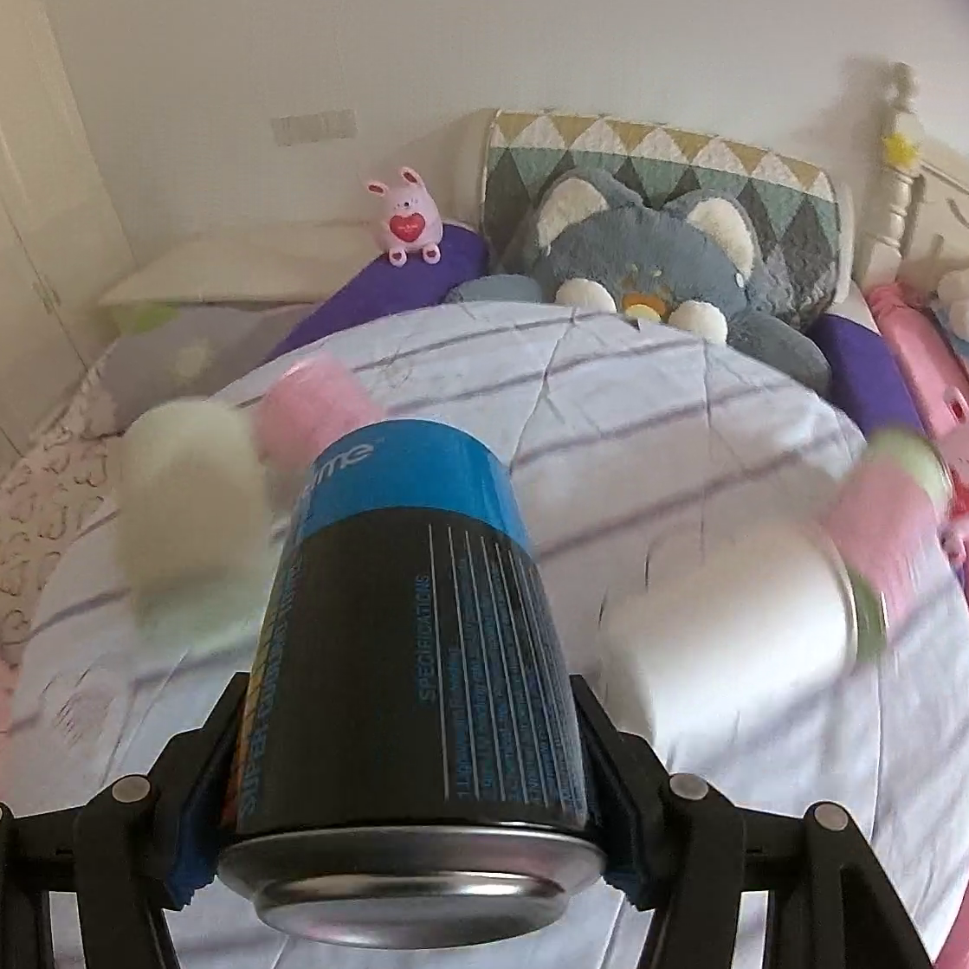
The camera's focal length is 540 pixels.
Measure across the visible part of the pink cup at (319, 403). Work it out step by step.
True size ≈ 5.8 cm
Opposite edges: (258, 444), (356, 380)
Size in the image = √((356 − 258)² + (444 − 380)²) = 117 px
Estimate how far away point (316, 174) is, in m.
1.126
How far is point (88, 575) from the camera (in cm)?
27.6
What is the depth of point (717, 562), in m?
0.169
